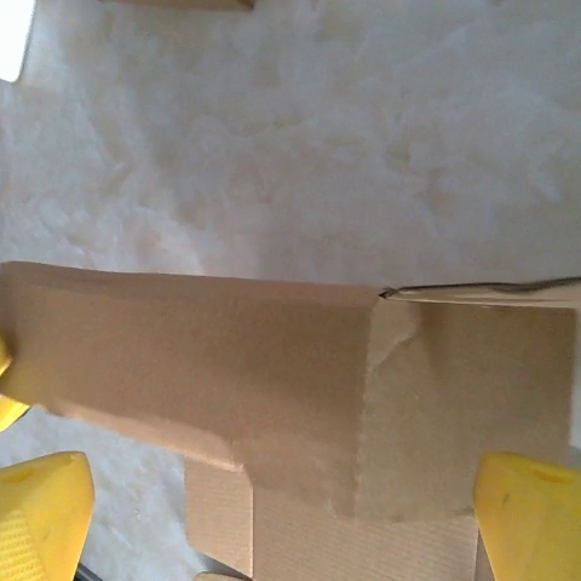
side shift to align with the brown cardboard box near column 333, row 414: Right 1.0cm.
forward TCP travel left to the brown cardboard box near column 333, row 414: 1.1cm.
